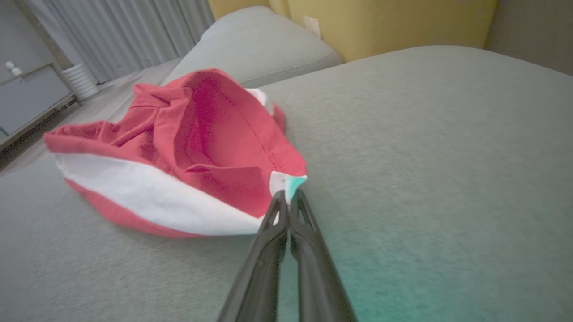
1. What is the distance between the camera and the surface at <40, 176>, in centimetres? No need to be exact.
30 centimetres
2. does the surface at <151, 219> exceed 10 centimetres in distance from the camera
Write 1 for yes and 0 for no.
1
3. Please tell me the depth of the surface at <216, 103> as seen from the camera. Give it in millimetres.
227 millimetres
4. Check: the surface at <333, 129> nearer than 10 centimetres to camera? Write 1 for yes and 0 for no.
0
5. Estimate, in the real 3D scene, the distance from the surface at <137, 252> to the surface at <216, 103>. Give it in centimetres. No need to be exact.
15 centimetres
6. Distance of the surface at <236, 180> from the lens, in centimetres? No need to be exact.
15 centimetres
